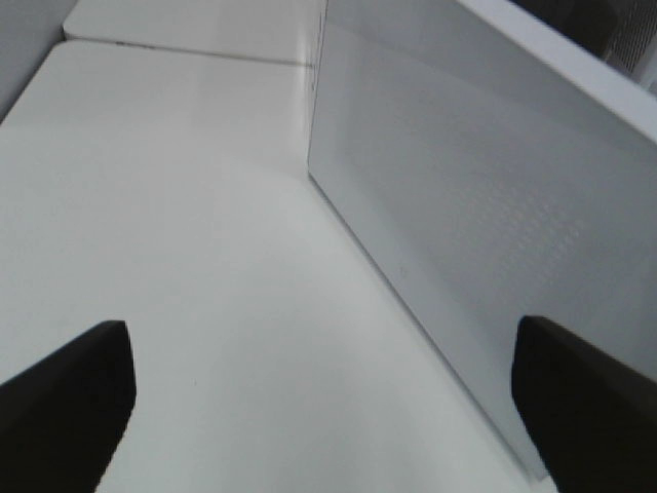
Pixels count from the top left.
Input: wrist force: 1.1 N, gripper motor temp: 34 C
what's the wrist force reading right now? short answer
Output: 1.1 N
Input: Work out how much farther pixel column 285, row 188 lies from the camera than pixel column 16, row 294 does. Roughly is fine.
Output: 115 mm
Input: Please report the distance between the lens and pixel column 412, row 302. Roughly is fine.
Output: 439 mm
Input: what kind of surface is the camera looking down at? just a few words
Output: a plain white tabletop
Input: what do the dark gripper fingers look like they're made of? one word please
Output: plastic
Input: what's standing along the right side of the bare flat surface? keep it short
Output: a grey upright panel
